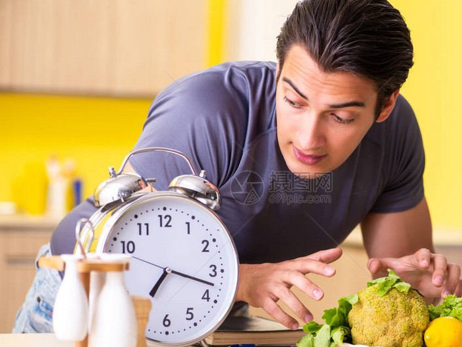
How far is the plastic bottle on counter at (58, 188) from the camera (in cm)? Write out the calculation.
Endpoints: (56, 157), (56, 220)
Physical span ~ 22.5 cm
Span in pixels = 220 - 157 = 63 px
Focal length ~ 1290 px
Depth = focal length * physical span / span in pixels = 1290 * 22.5 / 63 = 460.7 cm
